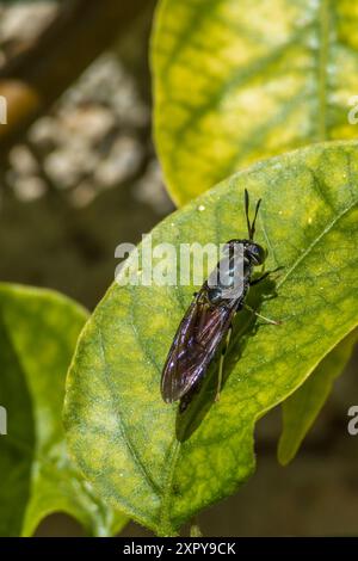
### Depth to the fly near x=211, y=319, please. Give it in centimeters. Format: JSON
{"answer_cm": 15.9}

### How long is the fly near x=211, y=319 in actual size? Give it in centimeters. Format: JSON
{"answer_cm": 2.0}

